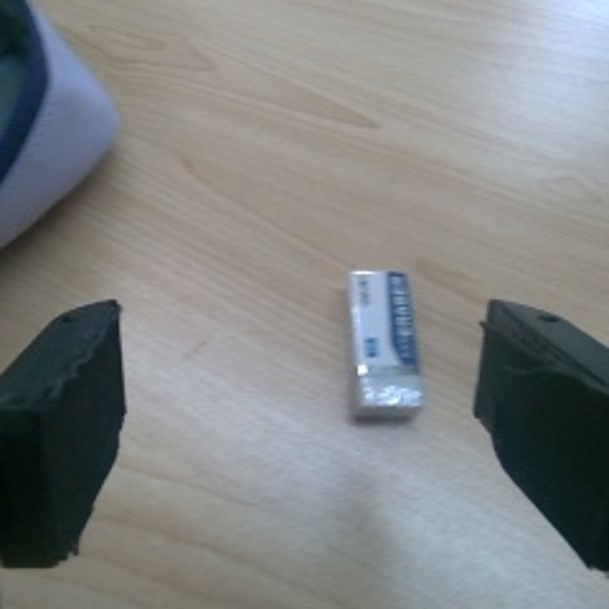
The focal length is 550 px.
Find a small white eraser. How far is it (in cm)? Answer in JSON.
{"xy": [389, 394], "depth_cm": 14.8}
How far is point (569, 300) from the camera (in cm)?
17.5
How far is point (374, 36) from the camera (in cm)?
23.8
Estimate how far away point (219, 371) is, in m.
0.162
